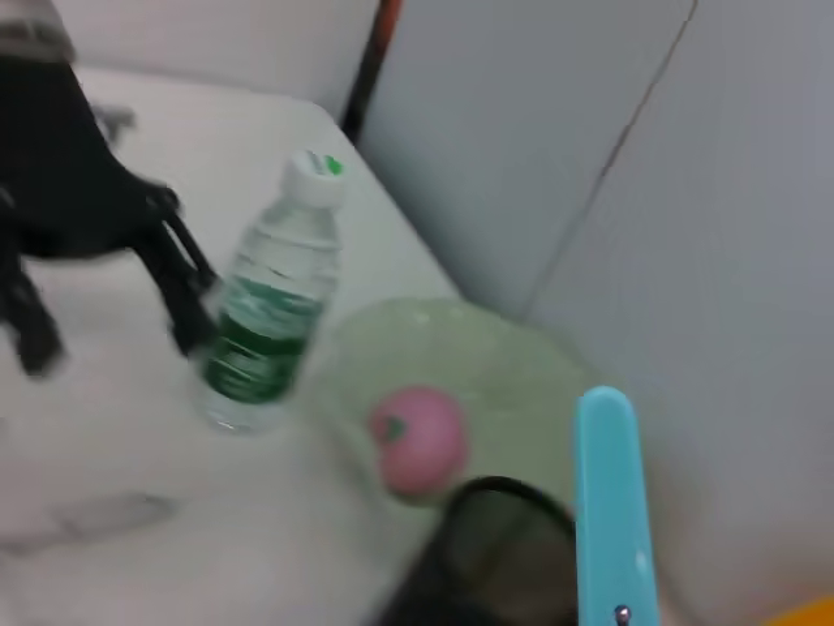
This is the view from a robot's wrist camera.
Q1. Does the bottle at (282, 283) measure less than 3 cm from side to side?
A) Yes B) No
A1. B) No

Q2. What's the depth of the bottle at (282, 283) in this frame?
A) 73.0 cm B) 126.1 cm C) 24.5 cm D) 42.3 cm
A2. D) 42.3 cm

